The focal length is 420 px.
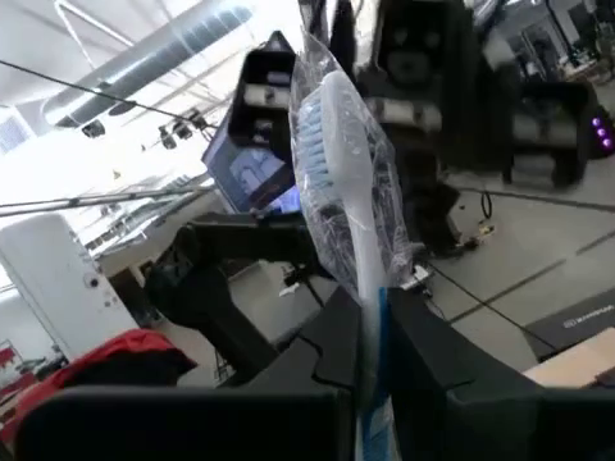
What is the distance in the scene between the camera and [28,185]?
3.852m

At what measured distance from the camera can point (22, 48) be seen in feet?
9.965

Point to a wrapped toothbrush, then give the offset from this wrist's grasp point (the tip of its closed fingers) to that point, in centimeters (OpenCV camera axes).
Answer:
(350, 192), offset (-0.7, -2.8, -1.1)

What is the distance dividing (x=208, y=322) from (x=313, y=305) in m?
0.579

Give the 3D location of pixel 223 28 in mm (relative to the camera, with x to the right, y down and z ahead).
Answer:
(-685, -1661, 3450)

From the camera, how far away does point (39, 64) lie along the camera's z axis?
3.241 meters

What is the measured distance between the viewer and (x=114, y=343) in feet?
5.340

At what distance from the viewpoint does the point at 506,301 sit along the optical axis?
2568 millimetres

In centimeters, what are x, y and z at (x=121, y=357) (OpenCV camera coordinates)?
(-70.0, 48.1, 159.9)

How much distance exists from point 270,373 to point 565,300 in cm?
263.7

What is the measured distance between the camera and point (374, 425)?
0.088m

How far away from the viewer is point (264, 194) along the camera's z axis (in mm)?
1177

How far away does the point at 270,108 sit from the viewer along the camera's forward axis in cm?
23.0

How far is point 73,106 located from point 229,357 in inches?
145.86

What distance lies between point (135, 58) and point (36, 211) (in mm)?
1732

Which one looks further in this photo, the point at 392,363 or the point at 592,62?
the point at 592,62

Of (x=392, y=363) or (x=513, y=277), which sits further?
(x=513, y=277)

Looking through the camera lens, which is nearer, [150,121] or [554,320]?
[554,320]
